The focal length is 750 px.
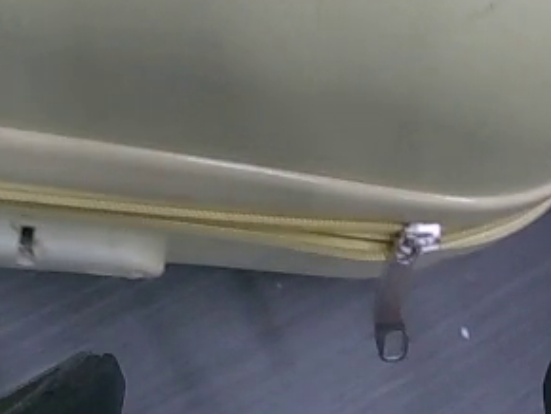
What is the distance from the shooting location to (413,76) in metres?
0.165

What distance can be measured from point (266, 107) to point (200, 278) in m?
0.169

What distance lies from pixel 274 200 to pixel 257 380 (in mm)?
137

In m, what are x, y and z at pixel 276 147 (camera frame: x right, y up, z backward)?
(0.001, 0.014, -0.188)

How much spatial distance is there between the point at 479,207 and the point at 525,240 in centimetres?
18.9

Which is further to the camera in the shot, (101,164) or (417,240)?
(417,240)

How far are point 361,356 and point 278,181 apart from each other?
163 mm

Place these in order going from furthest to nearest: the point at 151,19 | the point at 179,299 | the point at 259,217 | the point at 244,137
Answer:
the point at 179,299 > the point at 259,217 > the point at 244,137 > the point at 151,19

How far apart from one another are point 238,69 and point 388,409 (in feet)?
0.706

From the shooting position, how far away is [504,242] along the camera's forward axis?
382 mm

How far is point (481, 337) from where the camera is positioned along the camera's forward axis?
0.358 m

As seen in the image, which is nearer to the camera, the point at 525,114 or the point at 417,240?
the point at 525,114

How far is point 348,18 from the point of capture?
0.156 m

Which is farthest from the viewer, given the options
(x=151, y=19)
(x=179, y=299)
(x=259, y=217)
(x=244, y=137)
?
(x=179, y=299)

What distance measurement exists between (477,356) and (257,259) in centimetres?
15.2

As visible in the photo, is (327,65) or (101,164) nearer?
(327,65)

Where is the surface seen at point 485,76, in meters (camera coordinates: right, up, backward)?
(0.047, 0.029, -0.166)

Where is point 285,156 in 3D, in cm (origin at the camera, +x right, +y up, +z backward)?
(0.3, 1.2, -19.1)

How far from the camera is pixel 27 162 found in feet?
0.639

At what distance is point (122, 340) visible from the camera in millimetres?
312

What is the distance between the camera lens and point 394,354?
1.114 ft

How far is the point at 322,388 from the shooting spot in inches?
12.87

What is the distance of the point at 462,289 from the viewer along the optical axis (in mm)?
365
